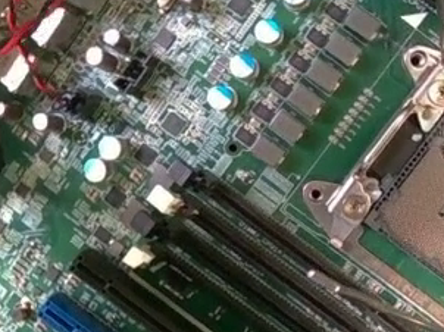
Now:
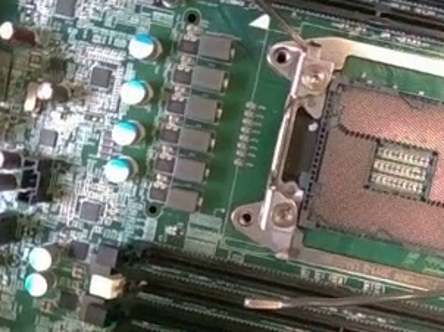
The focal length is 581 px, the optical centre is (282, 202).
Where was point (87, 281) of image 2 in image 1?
[143, 187]
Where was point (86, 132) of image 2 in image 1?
[202, 49]
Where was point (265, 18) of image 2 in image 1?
[419, 17]
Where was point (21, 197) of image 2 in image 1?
[118, 83]
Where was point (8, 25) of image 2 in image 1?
out of view
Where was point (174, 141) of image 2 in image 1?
[282, 94]
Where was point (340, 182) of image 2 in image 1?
[418, 199]
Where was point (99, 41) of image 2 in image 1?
out of view
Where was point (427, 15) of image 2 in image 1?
out of view
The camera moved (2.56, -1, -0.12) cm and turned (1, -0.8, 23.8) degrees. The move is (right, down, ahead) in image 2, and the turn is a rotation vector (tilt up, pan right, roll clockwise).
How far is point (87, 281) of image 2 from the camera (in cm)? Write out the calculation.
Match in image 1: (143, 187)
Lens distortion: small
With the camera's turn undone = (143, 187) rotated by (-1, 0.8, -23.8) degrees = (159, 252)
Parallax in x = 159 - 87 = 72 px
Pixels from centre = 159 - 282 = -123 px
Depth = (focal length * move right - pixels from centre * move ahead) / parallax = (581 * 2.56 - (-123) * (-0.12)) / 72 = (1487.36 - 14.76) / 72 = 1472.6 / 72 = 20.5 cm
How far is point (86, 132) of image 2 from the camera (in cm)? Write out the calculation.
Match in image 1: (202, 49)
Lens distortion: small
With the camera's turn undone = (202, 49) rotated by (-1, 0.8, -23.8) degrees = (158, 103)
Parallax in x = 158 - 86 = 72 px
Pixels from centre = 158 - 282 = -124 px
Depth = (focal length * move right - pixels from centre * move ahead) / parallax = (581 * 2.56 - (-124) * (-0.12)) / 72 = (1487.36 - 14.88) / 72 = 1472.48 / 72 = 20.5 cm
